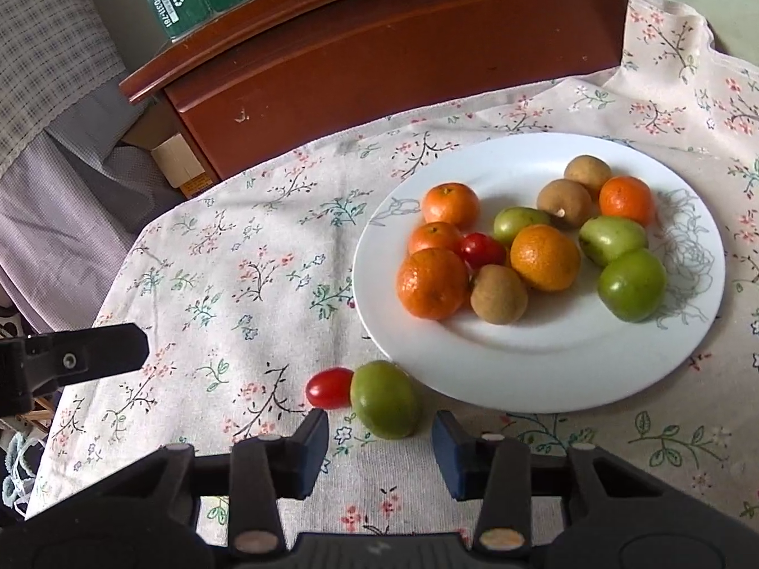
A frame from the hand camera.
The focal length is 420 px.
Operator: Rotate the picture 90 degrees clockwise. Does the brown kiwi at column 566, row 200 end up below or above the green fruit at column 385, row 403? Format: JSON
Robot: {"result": "below"}
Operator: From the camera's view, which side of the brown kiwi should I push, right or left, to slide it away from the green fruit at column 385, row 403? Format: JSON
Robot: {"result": "left"}
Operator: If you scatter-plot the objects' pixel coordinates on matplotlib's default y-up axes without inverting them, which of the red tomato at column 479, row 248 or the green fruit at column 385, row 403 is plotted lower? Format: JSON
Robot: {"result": "the red tomato"}
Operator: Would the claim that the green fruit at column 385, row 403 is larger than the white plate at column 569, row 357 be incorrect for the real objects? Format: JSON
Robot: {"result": "yes"}
